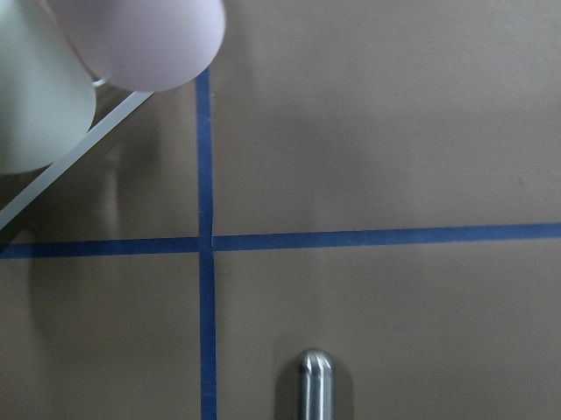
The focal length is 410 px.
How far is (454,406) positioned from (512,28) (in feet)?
0.82

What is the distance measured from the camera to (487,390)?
0.25 m

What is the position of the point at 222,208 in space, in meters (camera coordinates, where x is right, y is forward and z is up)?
(-0.038, 0.266, 0.002)

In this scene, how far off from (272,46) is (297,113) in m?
0.05

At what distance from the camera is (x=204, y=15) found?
17.3cm

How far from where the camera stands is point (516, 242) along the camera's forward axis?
259 millimetres

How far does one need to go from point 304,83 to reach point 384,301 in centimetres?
15.2

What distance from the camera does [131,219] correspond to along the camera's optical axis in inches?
10.48

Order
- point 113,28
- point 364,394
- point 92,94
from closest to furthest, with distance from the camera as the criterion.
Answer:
point 113,28
point 92,94
point 364,394

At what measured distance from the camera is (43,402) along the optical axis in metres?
0.25

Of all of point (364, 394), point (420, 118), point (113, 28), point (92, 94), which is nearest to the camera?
point (113, 28)

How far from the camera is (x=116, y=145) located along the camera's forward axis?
272 mm

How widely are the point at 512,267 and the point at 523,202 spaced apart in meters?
0.04

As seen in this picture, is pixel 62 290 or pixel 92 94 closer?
pixel 92 94

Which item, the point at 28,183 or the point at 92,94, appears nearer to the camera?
the point at 92,94

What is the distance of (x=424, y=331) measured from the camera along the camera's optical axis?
0.832 ft

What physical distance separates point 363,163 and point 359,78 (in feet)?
0.19

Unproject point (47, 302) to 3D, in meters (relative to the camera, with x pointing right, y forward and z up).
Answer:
(-0.149, 0.261, -0.058)

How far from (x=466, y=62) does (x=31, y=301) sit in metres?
0.33

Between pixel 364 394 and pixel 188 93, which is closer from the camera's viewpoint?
pixel 364 394

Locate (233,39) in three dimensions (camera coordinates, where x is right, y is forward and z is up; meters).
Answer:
(-0.032, 0.279, 0.118)

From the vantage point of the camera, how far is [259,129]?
271 mm

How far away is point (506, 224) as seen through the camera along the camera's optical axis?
0.854 ft
